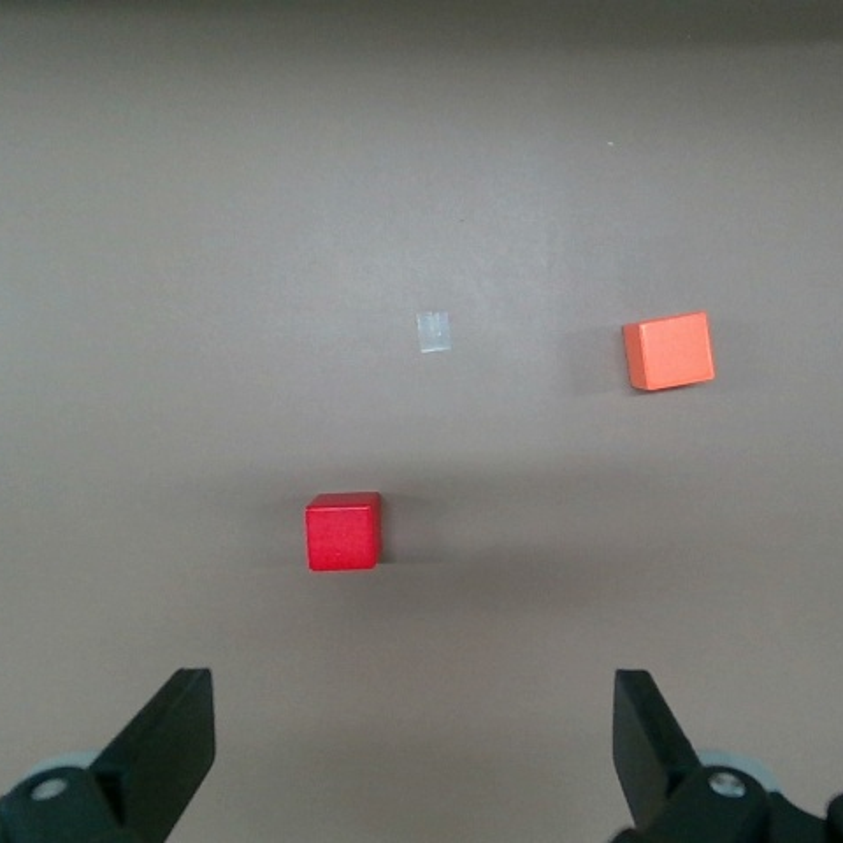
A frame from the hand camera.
**Question:** is the orange cube located at 666,350 farther than 200 millimetres from the gripper fingertips, measured straight-line? Answer yes or no.
**Answer:** Yes.

**Question:** Moving the red block located at 341,522 horizontally to reach the orange cube located at 666,350: right or left?
**Answer:** right

**Question:** Moving the orange cube located at 666,350 toward the red block located at 341,522: up or down, as seen in the picture?
**Answer:** down

